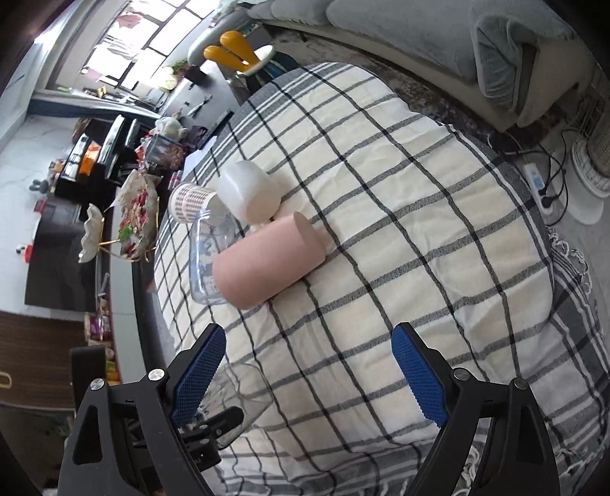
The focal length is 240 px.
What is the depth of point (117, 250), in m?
1.435
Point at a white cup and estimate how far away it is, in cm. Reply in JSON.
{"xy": [251, 195], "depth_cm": 25.6}
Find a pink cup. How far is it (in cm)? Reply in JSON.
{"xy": [274, 257], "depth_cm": 21.8}
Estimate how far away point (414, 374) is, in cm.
8.3
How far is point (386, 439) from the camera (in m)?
0.184
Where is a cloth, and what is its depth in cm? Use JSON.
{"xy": [433, 233], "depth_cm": 19.7}
